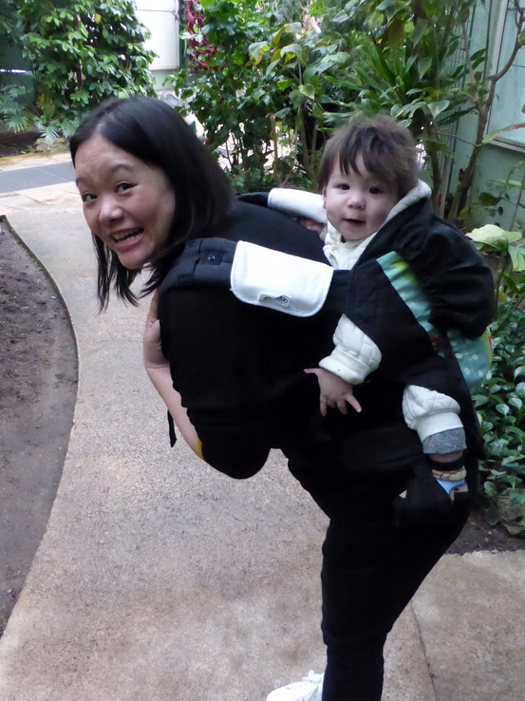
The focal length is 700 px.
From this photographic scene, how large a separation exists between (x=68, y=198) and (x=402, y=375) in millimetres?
8147

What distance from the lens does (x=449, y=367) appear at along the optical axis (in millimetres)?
1234

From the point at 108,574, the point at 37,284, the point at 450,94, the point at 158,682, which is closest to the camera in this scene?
the point at 158,682

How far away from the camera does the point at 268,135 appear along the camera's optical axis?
6.38 meters

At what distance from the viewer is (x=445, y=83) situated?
442 centimetres

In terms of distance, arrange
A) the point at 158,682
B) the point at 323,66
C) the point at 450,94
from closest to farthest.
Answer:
the point at 158,682
the point at 450,94
the point at 323,66

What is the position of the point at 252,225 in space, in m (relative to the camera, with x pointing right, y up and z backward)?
(-0.02, 0.23, -1.32)

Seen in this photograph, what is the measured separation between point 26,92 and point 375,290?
1329cm

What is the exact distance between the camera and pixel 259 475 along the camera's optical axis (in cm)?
329

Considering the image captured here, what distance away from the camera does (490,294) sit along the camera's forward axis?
124cm

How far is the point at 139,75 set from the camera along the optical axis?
13.4m

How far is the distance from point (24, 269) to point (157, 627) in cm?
460

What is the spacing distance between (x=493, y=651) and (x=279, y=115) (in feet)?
16.2

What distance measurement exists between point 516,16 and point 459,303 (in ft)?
16.6

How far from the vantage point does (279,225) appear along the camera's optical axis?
135 centimetres

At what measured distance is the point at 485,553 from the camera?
2.70 meters

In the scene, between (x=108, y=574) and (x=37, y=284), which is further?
(x=37, y=284)

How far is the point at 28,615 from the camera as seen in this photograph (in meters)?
2.41

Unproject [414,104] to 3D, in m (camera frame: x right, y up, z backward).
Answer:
(0.86, 1.39, -4.04)

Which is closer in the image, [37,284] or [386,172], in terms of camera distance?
[386,172]

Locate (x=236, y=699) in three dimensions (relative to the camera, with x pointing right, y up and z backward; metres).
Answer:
(-0.08, -1.08, -2.09)

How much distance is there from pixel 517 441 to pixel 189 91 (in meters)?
4.64

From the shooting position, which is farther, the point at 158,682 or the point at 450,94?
the point at 450,94
